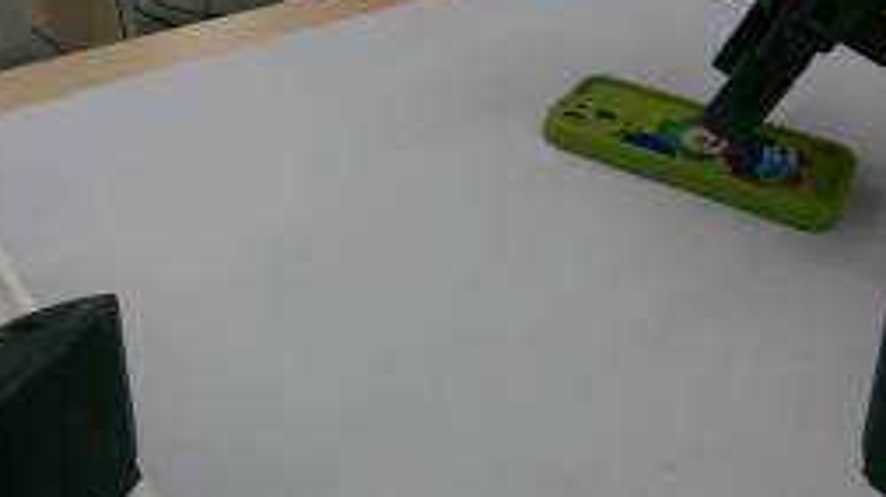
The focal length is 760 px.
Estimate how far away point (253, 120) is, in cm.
40.4
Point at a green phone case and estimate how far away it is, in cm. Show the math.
Position in the image: (779, 176)
Opposite edges: (553, 106), (845, 194)
Apparent size = sqrt((845 - 553)^2 + (194 - 106)^2) = 305 px
Real size ≈ 15.1 cm
Distance from the camera = focal length * real size / apparent size = 760 * 15.1 / 305 = 37.6 cm
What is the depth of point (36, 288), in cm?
29.1
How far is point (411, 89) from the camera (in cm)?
44.6
